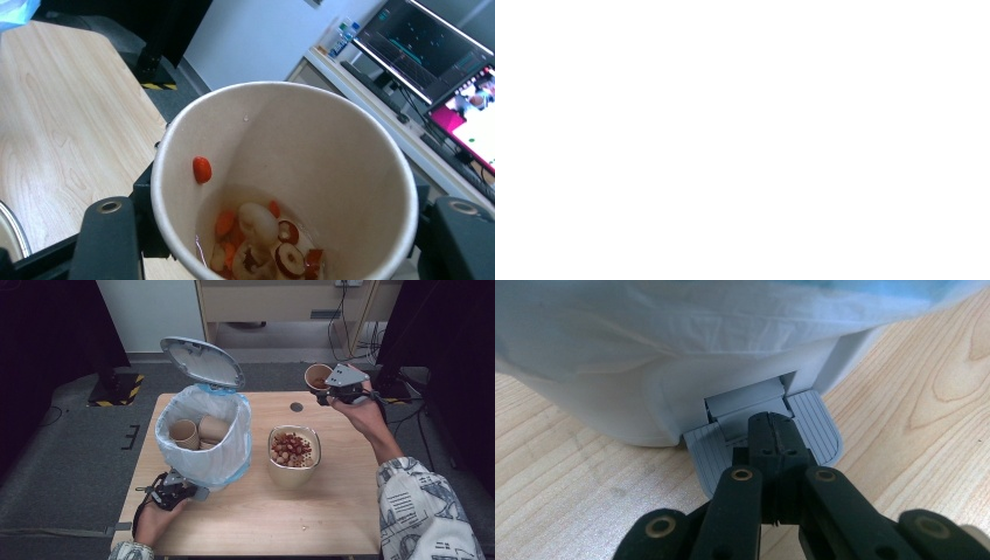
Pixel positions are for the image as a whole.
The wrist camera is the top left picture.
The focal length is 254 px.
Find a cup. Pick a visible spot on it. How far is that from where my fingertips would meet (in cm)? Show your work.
Where the fingertips would meet: at (266, 159), depth ≈ 11.2 cm
Cup: at (292, 175), depth ≈ 12.6 cm
Ahead = object depth - fingertip depth = 12.6 - 11.2 = 1.4 cm
Right of the fingertips ≈ 1.4 cm
Down from the fingertips ≈ 0.9 cm
Total distance = √(ahead² + right² + down²) = √(1.4² + 1.4² + 0.9²) = 2.2 cm
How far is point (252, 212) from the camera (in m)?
0.119
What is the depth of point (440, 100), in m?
1.336
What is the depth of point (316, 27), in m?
1.304
